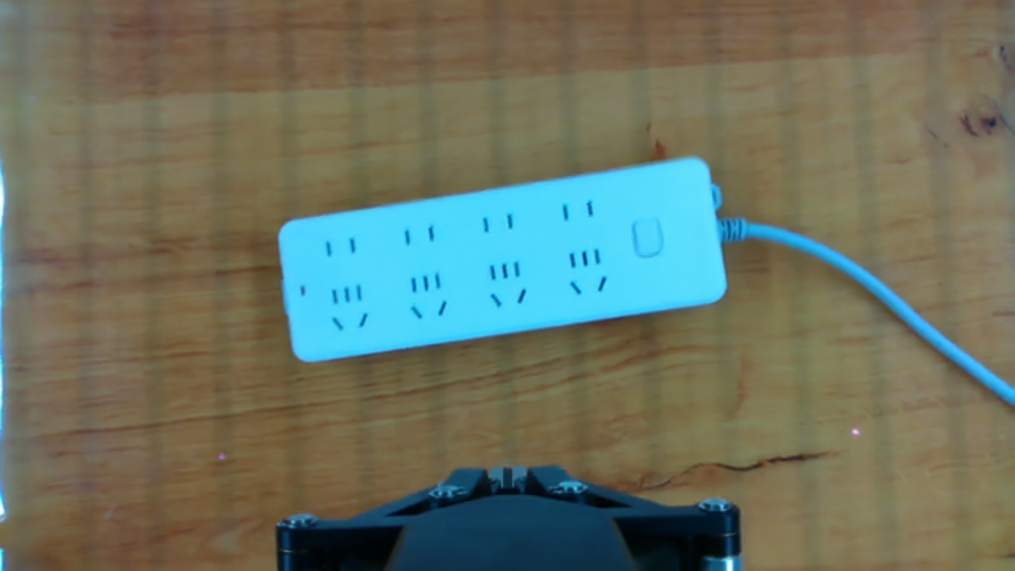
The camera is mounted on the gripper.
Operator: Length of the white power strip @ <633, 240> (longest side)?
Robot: around 0.223 m
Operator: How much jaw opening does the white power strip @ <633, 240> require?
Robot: around 0.074 m
